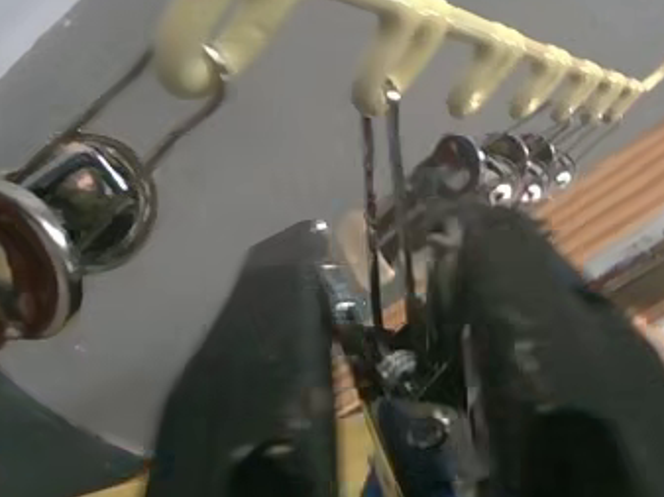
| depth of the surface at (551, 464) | 7.0 cm |
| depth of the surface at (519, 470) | 7.2 cm |
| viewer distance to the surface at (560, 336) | 7.7 cm |
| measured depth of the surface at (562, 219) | 45.6 cm |
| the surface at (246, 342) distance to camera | 8.0 cm |
